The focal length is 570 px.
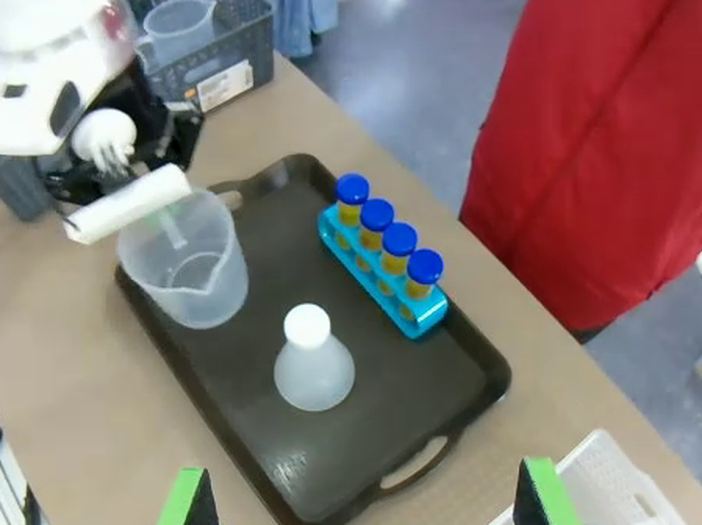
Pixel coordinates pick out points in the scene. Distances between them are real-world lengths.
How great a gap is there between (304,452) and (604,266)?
0.410 metres

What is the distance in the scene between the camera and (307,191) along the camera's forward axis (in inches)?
27.99

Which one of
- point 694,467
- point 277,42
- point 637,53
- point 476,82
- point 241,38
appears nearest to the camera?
point 637,53

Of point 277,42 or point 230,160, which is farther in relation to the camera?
point 277,42

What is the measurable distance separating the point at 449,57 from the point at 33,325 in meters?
1.991

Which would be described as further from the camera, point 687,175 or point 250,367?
point 250,367

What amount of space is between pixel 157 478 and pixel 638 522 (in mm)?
502

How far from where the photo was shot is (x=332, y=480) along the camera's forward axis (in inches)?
21.15

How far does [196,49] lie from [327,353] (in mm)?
429

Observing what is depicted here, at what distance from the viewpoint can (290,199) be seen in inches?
27.76

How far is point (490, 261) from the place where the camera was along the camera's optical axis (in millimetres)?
664

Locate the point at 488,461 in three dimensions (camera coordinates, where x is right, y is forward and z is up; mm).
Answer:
(143, 549, -204)

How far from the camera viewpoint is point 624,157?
20.99 inches

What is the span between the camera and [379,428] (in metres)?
0.564

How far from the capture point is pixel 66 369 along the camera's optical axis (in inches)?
23.41

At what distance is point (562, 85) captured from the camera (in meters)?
0.559

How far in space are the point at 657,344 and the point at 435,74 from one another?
1299 mm

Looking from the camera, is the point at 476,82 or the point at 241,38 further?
the point at 476,82

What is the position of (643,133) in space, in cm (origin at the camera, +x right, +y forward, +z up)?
(28.7, 50.2, 13.3)

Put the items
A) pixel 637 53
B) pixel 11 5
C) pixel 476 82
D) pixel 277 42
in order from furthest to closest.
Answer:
pixel 476 82 > pixel 277 42 > pixel 637 53 > pixel 11 5

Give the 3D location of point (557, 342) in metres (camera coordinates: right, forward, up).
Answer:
(0.236, 0.615, -0.089)

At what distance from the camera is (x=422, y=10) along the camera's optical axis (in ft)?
7.742

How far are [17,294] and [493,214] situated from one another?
0.647 meters
